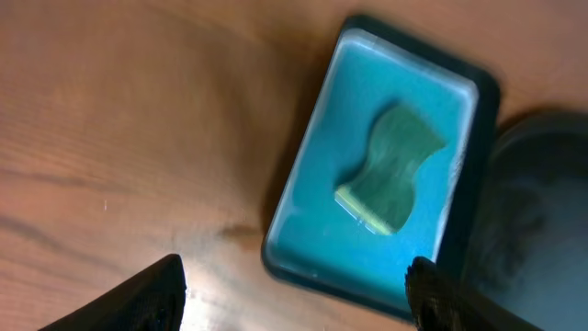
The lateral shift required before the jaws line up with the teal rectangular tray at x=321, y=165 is 2.5 cm to the right.
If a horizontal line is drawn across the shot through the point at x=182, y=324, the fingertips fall above it.
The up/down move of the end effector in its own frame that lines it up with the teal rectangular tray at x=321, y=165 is 6.1 cm down.
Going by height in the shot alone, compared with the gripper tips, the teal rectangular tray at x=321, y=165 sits higher.
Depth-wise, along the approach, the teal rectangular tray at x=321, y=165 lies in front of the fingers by 20.2 cm.
